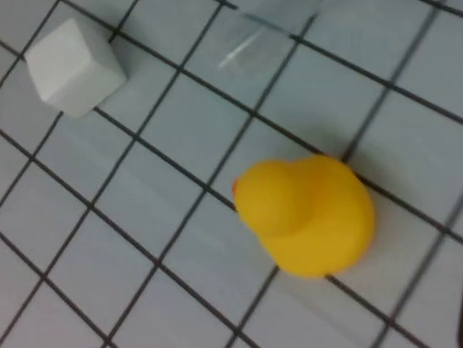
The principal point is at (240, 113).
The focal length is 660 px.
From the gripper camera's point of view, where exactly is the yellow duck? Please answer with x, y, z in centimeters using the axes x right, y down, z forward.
(2.8, 4.0, 27.5)

